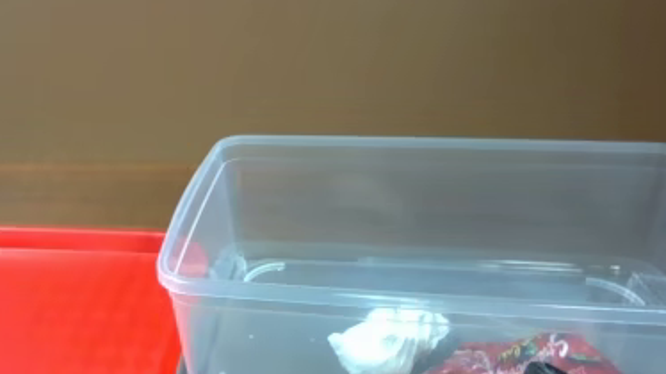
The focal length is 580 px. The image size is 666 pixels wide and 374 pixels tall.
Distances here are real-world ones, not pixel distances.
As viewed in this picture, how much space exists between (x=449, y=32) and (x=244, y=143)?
0.904ft

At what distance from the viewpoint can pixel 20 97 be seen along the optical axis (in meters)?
0.58

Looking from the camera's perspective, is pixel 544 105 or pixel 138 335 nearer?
pixel 138 335

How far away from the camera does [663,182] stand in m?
0.42

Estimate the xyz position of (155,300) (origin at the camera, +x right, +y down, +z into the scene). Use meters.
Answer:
(-0.130, 0.083, 0.409)

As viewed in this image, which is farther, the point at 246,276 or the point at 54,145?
the point at 54,145

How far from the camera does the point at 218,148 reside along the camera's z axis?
0.40 meters

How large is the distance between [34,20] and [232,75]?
0.698ft

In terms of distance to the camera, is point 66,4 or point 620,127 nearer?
point 66,4

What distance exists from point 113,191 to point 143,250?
0.14 meters

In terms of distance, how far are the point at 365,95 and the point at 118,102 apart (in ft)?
0.86

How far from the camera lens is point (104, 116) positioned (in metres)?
0.60

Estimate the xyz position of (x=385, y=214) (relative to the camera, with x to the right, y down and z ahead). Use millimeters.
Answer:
(37, 20, 437)

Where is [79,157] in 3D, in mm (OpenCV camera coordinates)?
(-285, -33, 615)

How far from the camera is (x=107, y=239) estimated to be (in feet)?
1.49

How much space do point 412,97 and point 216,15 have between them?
0.704 ft

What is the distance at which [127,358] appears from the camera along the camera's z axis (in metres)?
0.35

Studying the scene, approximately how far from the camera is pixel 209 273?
344 mm

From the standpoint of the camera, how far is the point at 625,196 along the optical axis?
0.43m

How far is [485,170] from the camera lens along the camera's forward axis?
0.41m

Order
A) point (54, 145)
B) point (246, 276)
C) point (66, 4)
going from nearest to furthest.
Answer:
point (246, 276) → point (66, 4) → point (54, 145)

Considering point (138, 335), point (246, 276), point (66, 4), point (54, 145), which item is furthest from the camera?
point (54, 145)

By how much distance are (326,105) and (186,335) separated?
1.209ft
